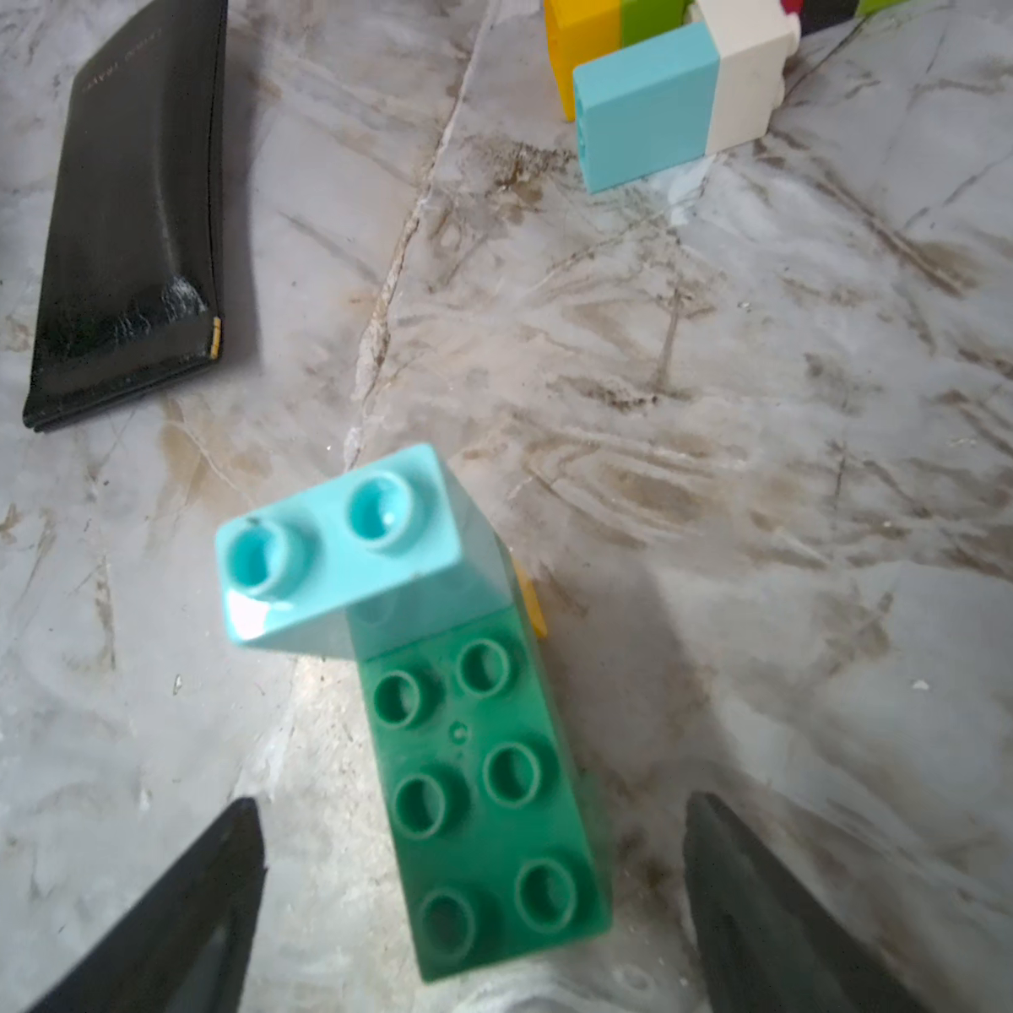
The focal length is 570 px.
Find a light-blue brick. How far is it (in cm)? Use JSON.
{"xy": [643, 93], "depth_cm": 16.1}
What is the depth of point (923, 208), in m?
0.164
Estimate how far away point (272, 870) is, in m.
0.154
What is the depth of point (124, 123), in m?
0.227
